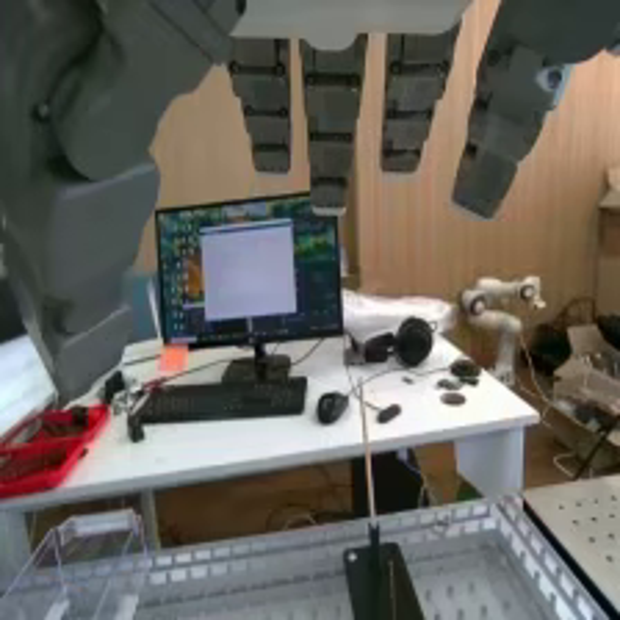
Q1. How long is the monitor, as best you can tell (millimetres)? No need to be exact.
A1. About 527 mm

Q2. What is the distance between the camera and the keyboard near (267, 399) (millimetres)? No need to be exact.
A2. About 973 mm

Q3. Given the mouse near (330, 408) and the monitor, return the one farther from the camera.
A3. The monitor

